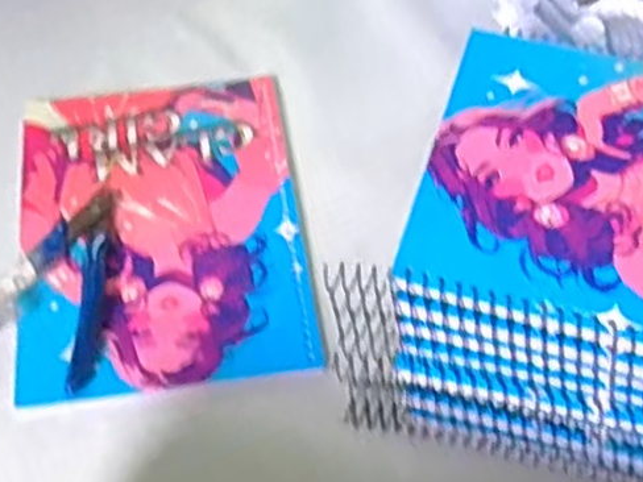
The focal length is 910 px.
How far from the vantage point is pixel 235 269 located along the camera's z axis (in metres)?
0.47

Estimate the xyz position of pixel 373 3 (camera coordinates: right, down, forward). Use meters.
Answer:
(0.034, -0.154, 0.591)

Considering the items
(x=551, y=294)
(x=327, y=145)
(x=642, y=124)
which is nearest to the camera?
(x=551, y=294)

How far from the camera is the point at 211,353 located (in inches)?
17.27

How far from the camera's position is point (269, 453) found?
1.333 feet

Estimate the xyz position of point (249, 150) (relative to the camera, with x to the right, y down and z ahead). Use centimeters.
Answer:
(-4.0, -5.1, 51.1)

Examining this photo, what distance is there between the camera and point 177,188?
0.50 m

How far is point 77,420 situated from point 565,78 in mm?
271

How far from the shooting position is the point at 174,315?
0.45m

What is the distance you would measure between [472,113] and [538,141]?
1.20 inches

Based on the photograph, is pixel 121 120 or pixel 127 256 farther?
pixel 121 120

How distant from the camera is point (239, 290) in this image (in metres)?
0.46

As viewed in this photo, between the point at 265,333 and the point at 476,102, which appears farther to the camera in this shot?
the point at 265,333

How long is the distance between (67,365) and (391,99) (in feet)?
0.79

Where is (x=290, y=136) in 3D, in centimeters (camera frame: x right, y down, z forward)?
(-1.8, -6.1, 53.0)

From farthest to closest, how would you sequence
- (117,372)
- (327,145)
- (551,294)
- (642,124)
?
1. (327,145)
2. (117,372)
3. (642,124)
4. (551,294)

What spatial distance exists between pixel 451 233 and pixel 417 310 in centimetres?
3.3

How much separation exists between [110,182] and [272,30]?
6.35 inches

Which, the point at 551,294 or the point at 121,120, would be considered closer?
the point at 551,294

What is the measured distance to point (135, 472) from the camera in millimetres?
408

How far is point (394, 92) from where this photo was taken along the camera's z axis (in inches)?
21.34

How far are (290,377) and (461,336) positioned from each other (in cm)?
10.4

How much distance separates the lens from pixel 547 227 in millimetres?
360
